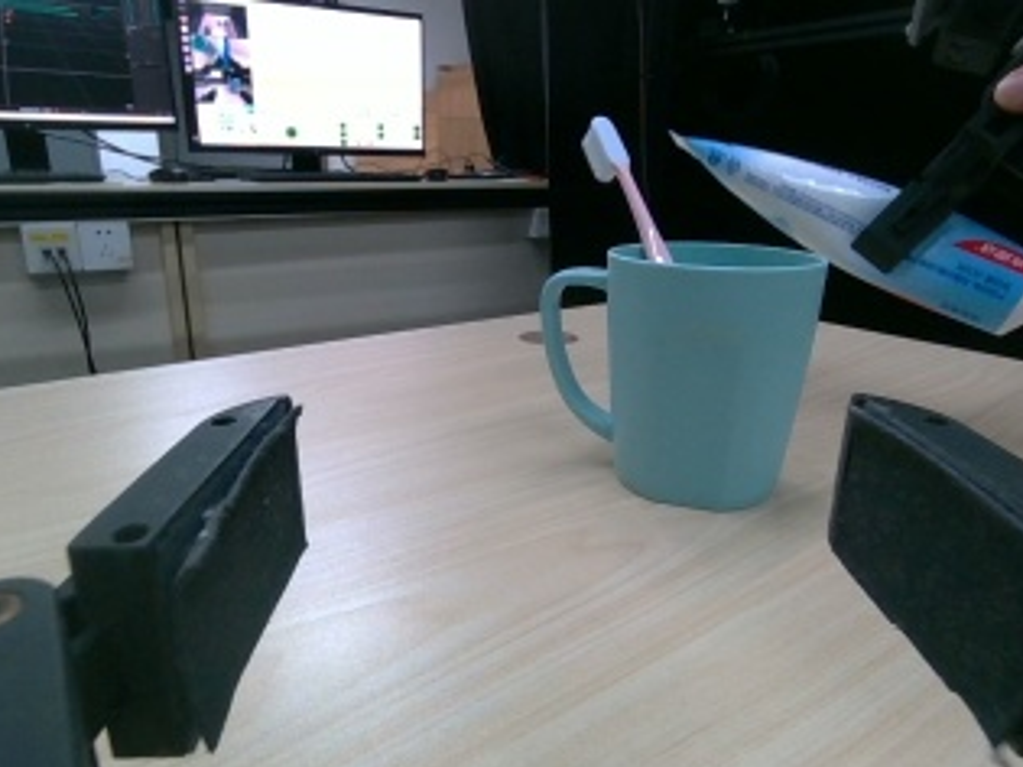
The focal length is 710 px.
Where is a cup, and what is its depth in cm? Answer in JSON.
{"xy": [709, 313], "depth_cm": 25.8}
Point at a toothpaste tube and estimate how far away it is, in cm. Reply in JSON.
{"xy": [972, 277], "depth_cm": 32.2}
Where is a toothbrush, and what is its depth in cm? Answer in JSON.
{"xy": [608, 160], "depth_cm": 33.2}
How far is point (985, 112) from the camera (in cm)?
29.7
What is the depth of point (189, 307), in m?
1.409
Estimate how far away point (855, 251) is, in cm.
35.0
